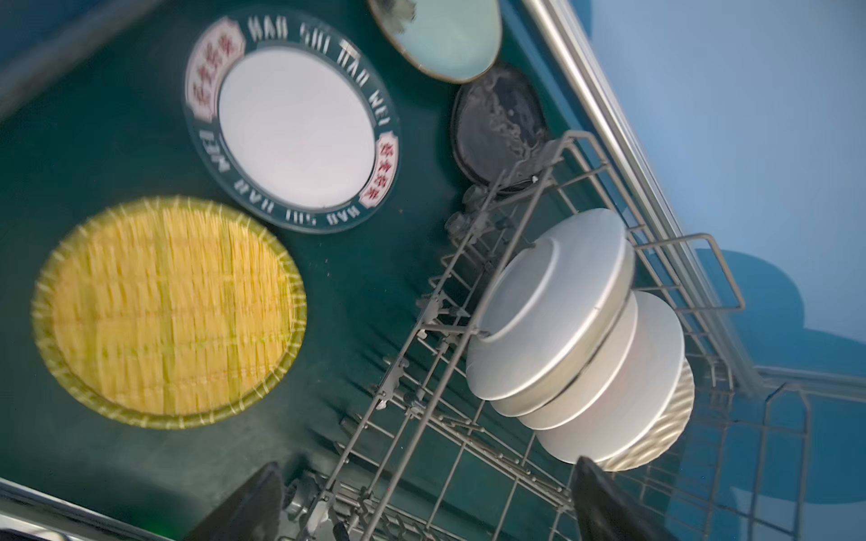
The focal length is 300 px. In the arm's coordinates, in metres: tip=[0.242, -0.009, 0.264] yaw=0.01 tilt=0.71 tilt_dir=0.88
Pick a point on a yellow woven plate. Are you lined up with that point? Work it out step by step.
Yellow woven plate: at (169, 299)
Where the gripper would land if lowered straight down: (304, 366)
Offset right in the image: about -0.109 m
Offset up in the image: about 0.062 m
Image right, in the arm's axes = (cos(yaw), sin(yaw)) = (cos(0.01), sin(0.01)) = (1.000, 0.010)
Image up, in the arm's axes = (-sin(yaw), cos(yaw)) = (-0.010, 1.000)
Move = offset right * image right + offset up * image up = -0.109 * (1.000, 0.010) + 0.062 * (-0.010, 1.000) = (-0.110, 0.061) m
Goal = tip + move = (0.242, -0.009) + (-0.110, 0.061) = (0.132, 0.052) m
Length of the move = sqrt((-0.110)^2 + 0.061^2) = 0.126 m
Lined up (within 0.02 m)? 0.126 >= 0.02, so no
